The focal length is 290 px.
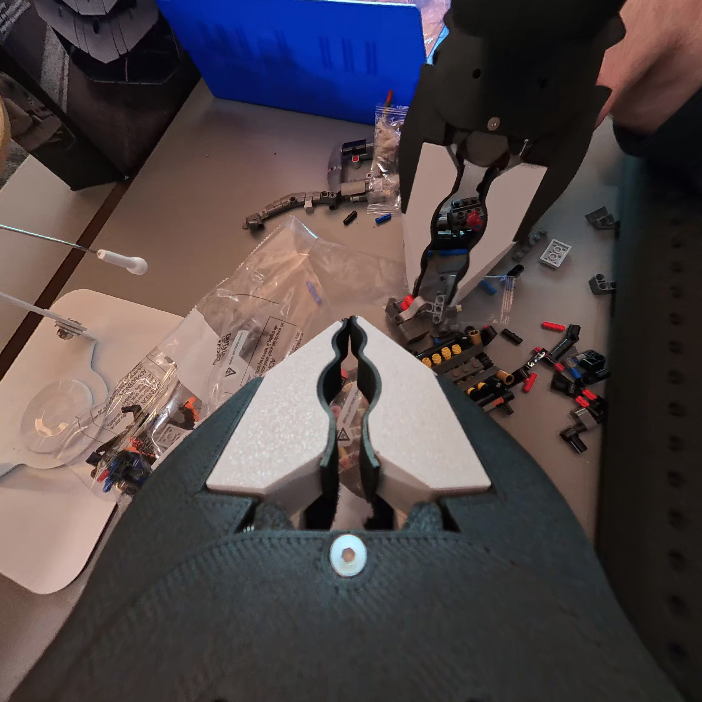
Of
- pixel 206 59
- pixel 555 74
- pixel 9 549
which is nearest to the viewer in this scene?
pixel 555 74

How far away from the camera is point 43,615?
0.210 m

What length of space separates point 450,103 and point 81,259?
38.1 centimetres

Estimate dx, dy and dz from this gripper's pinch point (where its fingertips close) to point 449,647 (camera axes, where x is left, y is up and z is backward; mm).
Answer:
(-13, -56, 112)

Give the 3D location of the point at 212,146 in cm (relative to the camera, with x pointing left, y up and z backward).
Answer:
(16.5, 24.5, -35.2)

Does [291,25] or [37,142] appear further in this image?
[37,142]

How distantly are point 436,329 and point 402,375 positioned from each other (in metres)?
0.159

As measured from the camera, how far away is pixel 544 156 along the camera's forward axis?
0.505ft

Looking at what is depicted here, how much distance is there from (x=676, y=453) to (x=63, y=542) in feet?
1.398

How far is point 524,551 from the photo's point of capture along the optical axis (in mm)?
53

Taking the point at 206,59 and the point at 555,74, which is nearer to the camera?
the point at 555,74

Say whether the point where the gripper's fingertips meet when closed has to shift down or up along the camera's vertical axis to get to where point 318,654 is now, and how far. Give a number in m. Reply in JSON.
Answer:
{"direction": "down", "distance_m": 0.056}

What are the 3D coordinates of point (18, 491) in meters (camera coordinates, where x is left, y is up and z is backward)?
(0.269, -0.114, -0.238)

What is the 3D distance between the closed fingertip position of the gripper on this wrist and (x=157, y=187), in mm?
339

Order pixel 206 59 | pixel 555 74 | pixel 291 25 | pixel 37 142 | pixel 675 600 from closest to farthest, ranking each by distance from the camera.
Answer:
pixel 555 74 → pixel 675 600 → pixel 291 25 → pixel 37 142 → pixel 206 59

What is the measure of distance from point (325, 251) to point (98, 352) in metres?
0.232

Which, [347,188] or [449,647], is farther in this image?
[347,188]

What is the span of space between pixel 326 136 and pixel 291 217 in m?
0.125

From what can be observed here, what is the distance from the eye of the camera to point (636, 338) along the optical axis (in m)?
0.207

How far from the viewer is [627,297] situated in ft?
0.723

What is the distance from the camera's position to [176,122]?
0.373m

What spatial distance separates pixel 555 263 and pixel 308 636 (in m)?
0.299

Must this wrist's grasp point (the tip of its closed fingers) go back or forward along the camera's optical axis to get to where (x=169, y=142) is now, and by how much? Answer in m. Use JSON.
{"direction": "forward", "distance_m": 0.211}

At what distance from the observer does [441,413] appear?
0.082 meters

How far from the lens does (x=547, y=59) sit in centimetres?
13.2

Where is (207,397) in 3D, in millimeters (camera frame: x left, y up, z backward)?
(103, -34, -212)

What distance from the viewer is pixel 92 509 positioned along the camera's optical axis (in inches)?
8.96
